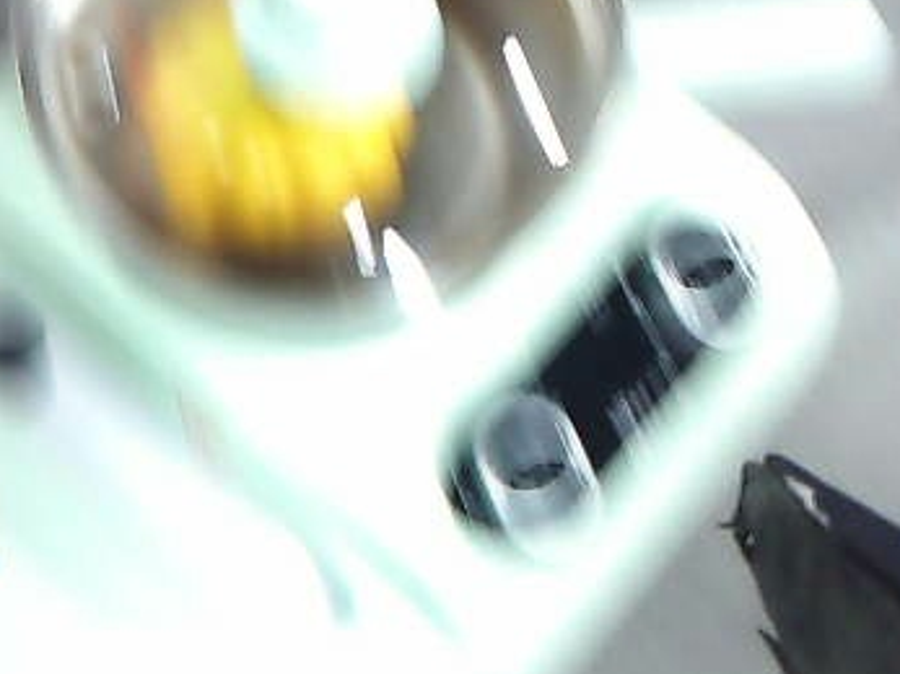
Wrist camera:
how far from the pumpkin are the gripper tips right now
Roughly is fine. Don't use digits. nineteen centimetres
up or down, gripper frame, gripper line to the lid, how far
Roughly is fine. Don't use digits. up by two centimetres
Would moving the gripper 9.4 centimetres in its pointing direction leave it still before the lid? yes
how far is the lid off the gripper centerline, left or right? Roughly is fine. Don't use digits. left by one centimetre
